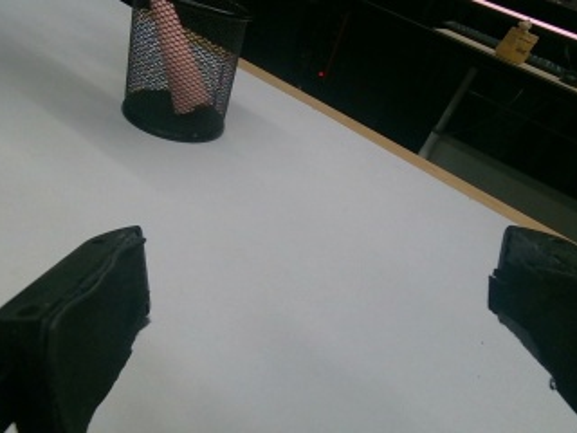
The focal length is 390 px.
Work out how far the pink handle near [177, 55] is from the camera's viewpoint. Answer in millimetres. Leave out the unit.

267

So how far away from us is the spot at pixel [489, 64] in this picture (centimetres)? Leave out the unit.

100.2

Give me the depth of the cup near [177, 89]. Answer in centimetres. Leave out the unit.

28.1

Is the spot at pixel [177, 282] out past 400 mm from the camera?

no

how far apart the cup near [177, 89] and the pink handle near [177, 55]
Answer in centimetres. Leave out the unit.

2.4

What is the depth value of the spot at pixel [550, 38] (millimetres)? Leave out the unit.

1328

